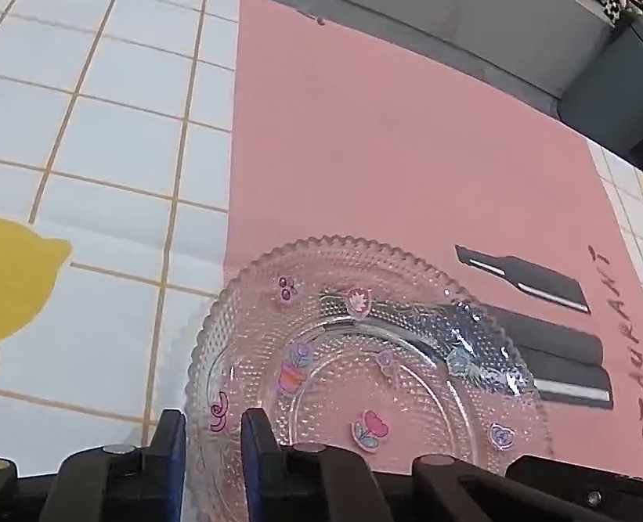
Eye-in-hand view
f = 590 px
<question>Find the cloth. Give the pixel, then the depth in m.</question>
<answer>(77,107), 0.214 meters</answer>
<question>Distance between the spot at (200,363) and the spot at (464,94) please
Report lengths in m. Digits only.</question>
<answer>0.279</answer>
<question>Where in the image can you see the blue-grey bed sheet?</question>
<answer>Not in frame.</answer>
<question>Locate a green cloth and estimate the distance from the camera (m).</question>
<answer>Not in frame.</answer>
